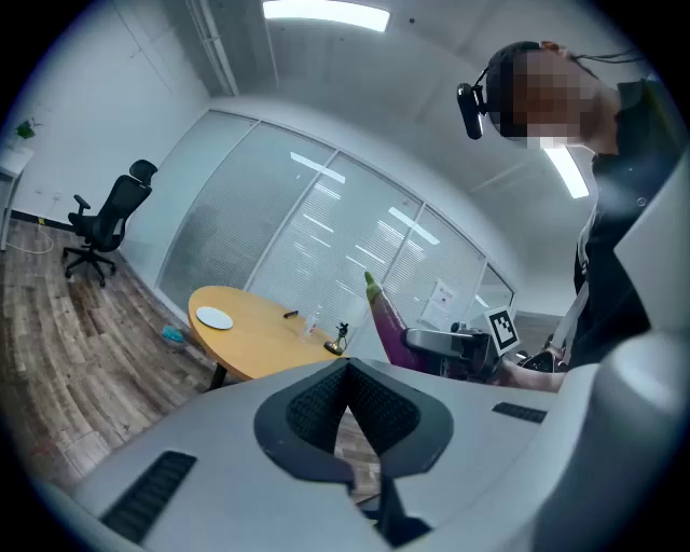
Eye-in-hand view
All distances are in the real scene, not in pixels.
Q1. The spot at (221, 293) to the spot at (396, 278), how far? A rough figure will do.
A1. ~5 feet

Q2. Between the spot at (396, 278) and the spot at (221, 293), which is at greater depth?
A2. That would be the spot at (396, 278).

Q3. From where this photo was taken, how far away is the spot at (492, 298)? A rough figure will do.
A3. Its depth is about 6 feet.

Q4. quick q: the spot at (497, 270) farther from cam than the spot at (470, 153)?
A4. Yes.

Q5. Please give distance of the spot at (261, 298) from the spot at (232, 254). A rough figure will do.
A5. Looks like 2 feet.

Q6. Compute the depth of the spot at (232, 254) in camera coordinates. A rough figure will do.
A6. Somewhere near 4 feet.

